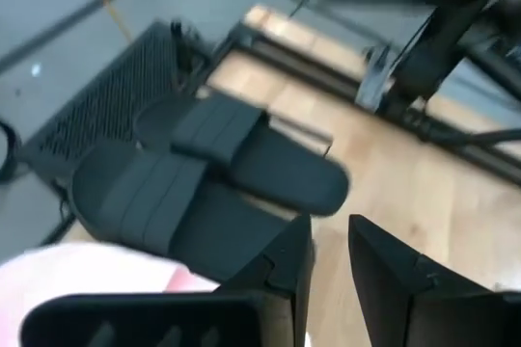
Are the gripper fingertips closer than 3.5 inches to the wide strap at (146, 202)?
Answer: No.
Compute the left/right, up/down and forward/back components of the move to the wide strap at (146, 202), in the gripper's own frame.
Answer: 5.6 inches left; 2.1 inches down; 5.5 inches forward.
